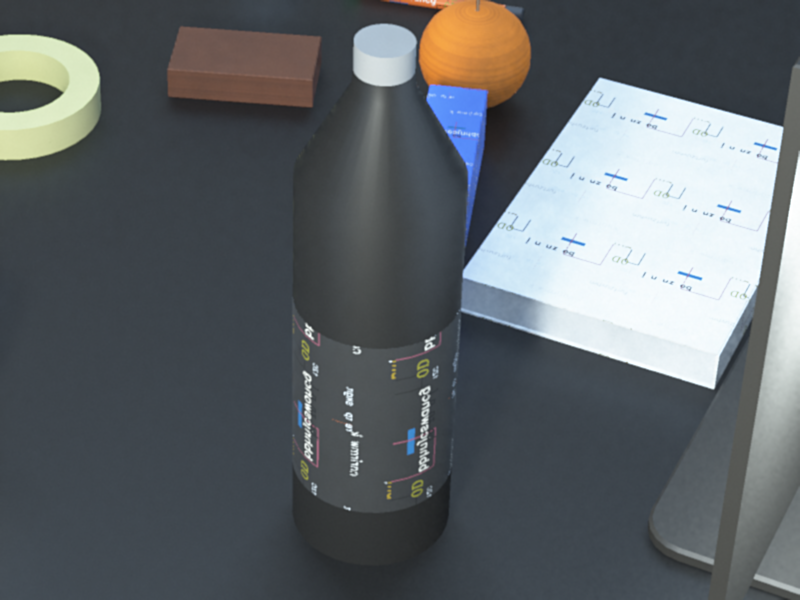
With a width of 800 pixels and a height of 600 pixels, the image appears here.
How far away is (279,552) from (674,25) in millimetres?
611

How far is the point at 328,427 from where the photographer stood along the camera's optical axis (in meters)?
1.248

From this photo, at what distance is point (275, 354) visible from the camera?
1.439 metres

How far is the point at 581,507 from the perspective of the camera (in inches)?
52.89

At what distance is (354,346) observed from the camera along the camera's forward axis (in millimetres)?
1206

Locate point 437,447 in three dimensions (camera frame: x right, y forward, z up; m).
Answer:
(0.020, 1.270, -0.079)

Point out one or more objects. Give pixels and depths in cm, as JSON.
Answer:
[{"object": "bottle", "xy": [376, 313], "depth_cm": 119.1}]

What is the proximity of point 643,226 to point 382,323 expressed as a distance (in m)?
0.354

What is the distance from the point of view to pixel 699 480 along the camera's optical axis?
4.426ft

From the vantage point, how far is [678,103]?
161.3cm

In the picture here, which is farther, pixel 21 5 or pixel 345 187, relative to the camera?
pixel 21 5

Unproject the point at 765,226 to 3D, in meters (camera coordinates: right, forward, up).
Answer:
(0.231, 1.508, 0.047)

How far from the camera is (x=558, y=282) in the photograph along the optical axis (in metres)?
1.458

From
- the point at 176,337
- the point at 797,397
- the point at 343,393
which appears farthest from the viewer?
the point at 176,337

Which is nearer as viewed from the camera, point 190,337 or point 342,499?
point 342,499

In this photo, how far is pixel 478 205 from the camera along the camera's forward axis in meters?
1.562

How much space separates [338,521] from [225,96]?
450mm

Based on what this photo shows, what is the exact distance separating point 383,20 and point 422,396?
560mm
